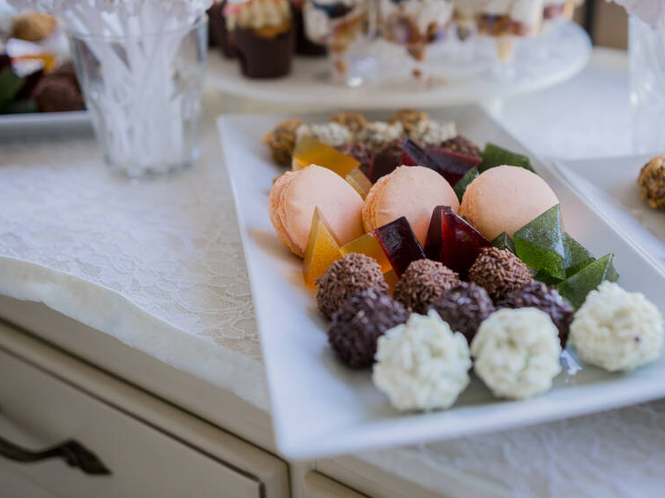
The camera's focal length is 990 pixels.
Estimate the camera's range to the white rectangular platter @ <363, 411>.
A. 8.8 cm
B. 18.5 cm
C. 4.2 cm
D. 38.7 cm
D
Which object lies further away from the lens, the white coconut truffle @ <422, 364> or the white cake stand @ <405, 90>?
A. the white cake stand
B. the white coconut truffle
A
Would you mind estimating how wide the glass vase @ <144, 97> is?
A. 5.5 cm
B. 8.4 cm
B
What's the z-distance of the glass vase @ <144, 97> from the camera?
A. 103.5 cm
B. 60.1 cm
B
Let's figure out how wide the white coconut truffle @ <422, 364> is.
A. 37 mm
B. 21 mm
A
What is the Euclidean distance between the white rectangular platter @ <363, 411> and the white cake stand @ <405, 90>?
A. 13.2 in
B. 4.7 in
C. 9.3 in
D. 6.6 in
A
